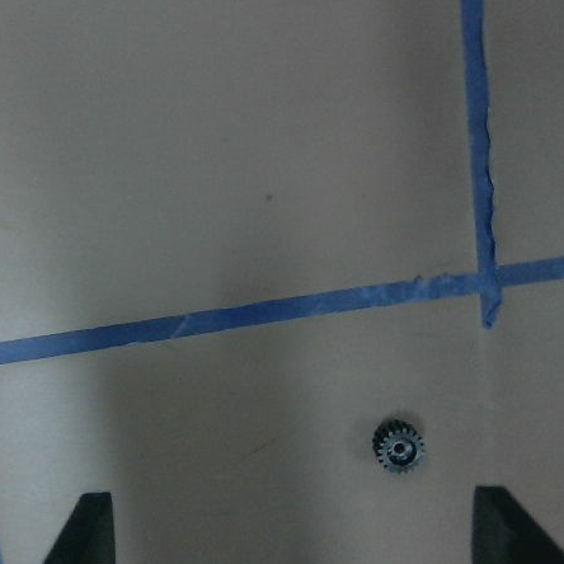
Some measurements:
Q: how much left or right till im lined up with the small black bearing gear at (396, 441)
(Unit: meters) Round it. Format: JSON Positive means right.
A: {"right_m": 0.06}
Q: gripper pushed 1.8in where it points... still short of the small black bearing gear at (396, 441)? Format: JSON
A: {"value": true}
